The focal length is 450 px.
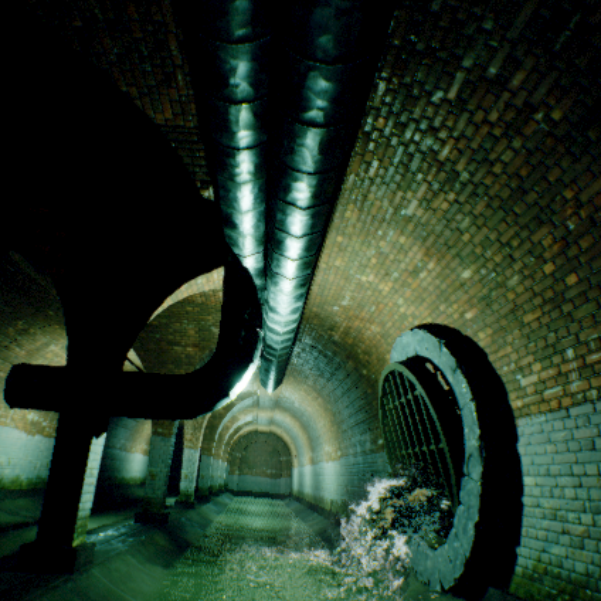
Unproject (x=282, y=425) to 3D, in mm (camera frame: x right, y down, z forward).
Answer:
(-1106, 7540, 26961)

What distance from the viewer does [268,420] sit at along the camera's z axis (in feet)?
85.0

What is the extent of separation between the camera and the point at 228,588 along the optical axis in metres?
6.49

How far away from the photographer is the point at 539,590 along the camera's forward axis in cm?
422

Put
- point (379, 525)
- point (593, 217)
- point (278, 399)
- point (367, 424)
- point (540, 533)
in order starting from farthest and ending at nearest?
point (278, 399)
point (367, 424)
point (379, 525)
point (540, 533)
point (593, 217)

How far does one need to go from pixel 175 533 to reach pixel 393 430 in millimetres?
5170

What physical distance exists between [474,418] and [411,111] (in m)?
3.20

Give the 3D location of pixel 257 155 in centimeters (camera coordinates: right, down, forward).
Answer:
(-39, -128, 406)

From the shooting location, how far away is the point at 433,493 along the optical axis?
20.2 ft

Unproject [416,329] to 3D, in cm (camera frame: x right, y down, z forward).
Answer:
(159, 41, 652)

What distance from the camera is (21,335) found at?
10.5m

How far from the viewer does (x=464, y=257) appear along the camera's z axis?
5.18 metres

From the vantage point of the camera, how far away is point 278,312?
666cm

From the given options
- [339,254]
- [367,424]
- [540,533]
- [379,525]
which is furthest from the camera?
[367,424]

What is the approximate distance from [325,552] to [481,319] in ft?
23.2

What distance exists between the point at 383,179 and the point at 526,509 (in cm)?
360

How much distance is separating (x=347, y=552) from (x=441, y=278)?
6643 millimetres

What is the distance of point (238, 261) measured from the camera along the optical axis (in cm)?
592

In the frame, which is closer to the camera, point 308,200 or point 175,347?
point 308,200

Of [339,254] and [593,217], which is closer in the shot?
[593,217]

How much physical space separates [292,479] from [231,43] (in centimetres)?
3154

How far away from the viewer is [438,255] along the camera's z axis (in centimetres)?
552

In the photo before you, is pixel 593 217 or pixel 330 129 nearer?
pixel 330 129
